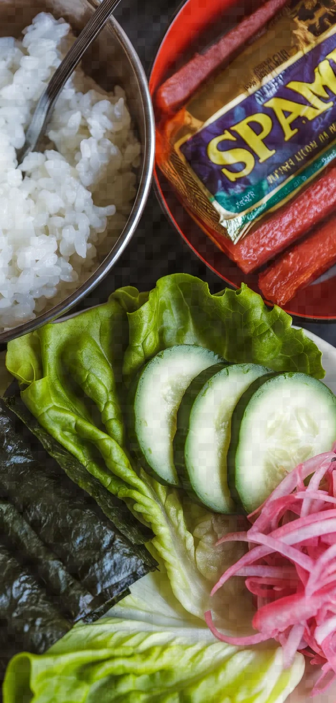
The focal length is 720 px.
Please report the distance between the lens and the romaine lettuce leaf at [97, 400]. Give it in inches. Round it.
10in

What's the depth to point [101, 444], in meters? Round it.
0.25m

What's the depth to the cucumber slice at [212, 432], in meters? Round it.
0.25m

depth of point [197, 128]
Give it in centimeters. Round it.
28cm

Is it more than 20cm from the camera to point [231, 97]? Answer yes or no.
yes

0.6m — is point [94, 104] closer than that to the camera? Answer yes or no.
yes

